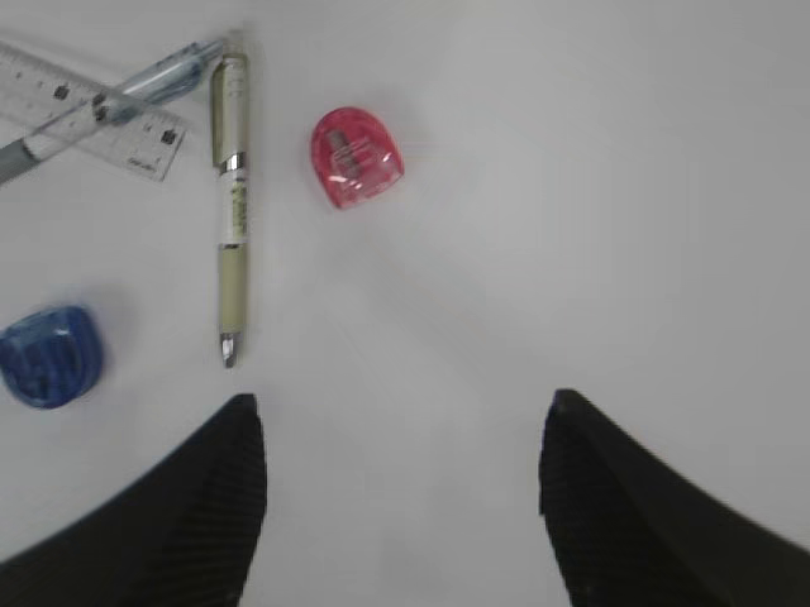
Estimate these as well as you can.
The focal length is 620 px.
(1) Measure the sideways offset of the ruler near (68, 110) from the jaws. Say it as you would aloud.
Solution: Left: one hundred forty-one millimetres.
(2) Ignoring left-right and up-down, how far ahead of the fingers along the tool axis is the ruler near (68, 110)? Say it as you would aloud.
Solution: One hundred eighty-three millimetres.
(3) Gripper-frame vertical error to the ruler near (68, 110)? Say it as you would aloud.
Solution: Up: twenty-seven millimetres.
